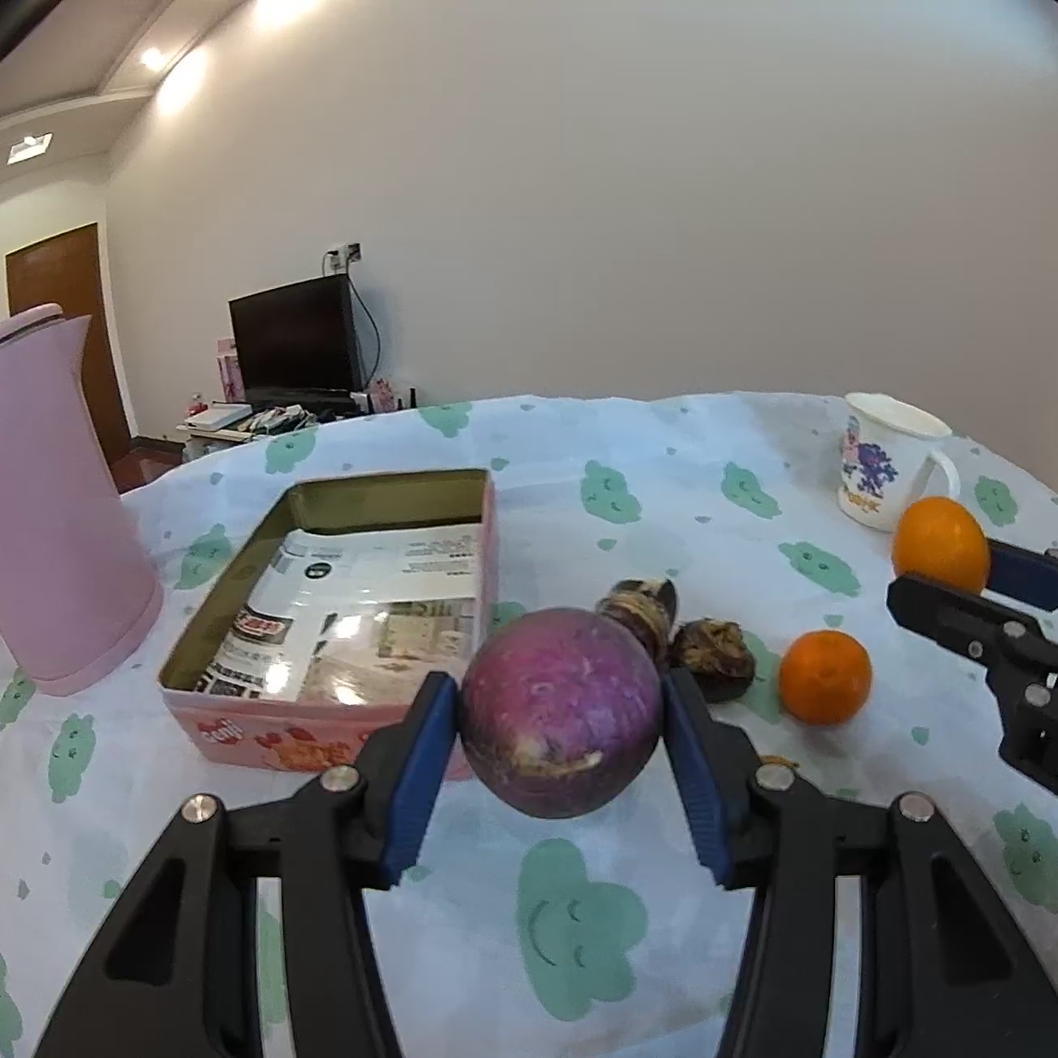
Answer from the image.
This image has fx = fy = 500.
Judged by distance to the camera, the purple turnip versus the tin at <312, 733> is closer.
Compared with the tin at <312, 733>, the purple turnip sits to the right in the photo.
